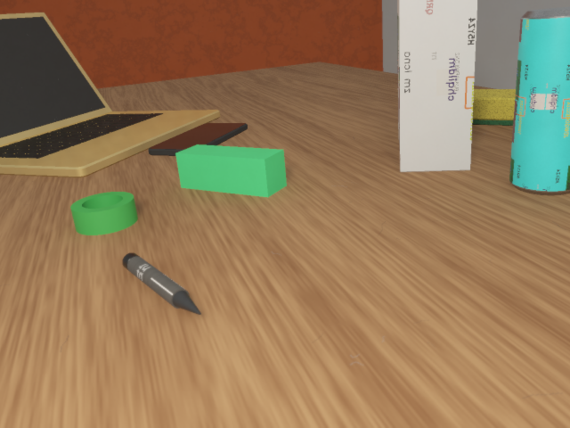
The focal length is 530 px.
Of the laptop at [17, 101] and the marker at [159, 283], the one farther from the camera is the laptop.
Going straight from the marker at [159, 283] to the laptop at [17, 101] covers 602 mm.
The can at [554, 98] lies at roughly 383 mm from the camera.
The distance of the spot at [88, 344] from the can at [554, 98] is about 347 mm.
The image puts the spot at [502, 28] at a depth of 1136 mm.
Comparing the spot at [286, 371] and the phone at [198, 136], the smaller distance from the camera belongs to the spot at [286, 371].
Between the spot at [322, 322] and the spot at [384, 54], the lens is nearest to the spot at [322, 322].
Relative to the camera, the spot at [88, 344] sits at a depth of 271 mm.
